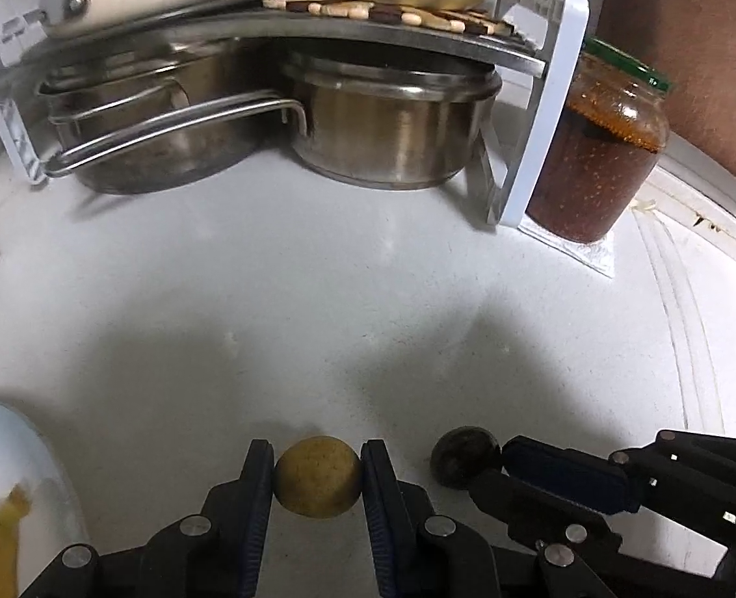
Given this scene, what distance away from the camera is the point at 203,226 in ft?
0.79

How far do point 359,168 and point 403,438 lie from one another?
7.27 inches

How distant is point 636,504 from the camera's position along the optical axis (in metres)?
0.10

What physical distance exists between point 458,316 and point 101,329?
0.644 feet

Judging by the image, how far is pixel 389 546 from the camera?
7.1 cm

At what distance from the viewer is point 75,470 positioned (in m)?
0.13

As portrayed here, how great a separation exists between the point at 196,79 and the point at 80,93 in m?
0.08

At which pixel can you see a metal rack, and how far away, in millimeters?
(296, 28), 171 millimeters

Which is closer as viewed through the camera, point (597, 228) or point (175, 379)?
point (175, 379)

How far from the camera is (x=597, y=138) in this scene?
0.672 feet

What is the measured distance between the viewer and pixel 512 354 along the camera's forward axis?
20.1 centimetres

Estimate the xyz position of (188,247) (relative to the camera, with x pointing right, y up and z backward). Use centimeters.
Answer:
(-10.9, 3.4, -22.8)

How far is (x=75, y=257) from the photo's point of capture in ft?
0.71

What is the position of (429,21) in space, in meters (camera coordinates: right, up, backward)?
(0.037, 0.147, -0.172)

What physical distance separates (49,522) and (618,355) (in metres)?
0.31

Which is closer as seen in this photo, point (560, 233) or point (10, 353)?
point (10, 353)

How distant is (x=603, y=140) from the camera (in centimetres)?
20.3

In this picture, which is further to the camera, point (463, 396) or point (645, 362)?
point (645, 362)
